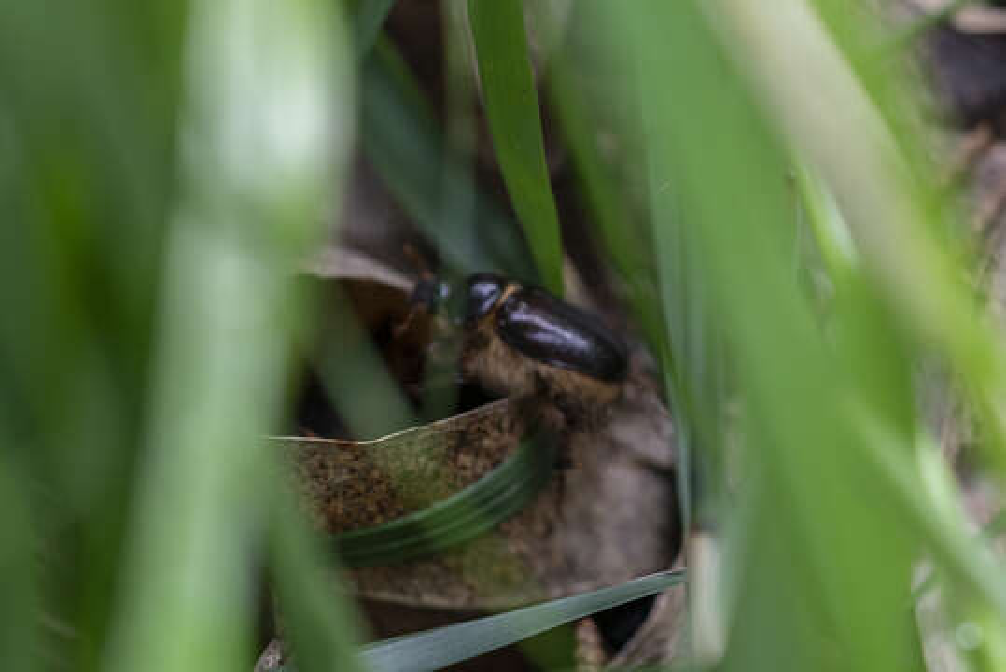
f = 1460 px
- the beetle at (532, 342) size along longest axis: 2.1 centimetres
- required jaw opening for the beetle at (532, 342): 1.0 centimetres
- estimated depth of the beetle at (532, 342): 13.9 centimetres
